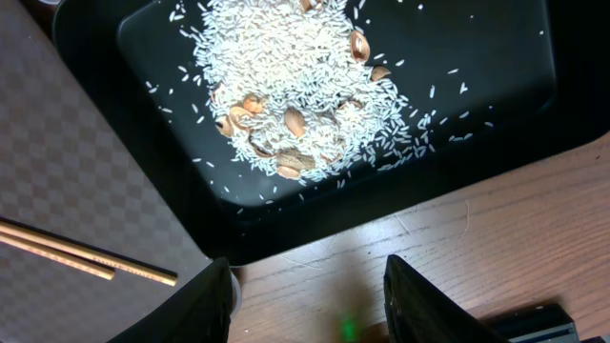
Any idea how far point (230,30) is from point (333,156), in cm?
about 10.7 cm
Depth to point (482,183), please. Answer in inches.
about 9.2 in
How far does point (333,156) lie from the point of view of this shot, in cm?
about 22.4 cm
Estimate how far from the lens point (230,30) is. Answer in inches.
about 7.6 in
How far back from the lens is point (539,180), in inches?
about 9.1 in
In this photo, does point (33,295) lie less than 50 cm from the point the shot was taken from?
yep
